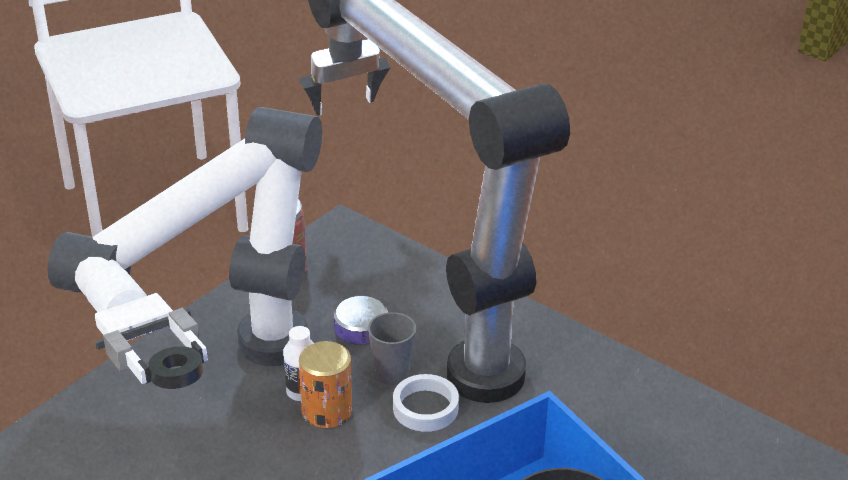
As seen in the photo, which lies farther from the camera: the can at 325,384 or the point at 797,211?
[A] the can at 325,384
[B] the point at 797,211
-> B
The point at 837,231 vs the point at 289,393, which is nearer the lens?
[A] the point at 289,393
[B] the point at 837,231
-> A
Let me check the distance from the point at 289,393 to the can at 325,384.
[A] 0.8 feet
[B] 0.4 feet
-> B
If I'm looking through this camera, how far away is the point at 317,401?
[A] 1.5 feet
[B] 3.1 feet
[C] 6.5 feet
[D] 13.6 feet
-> C
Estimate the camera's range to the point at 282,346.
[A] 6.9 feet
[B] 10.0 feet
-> A
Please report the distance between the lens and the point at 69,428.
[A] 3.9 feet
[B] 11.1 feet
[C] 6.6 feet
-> C
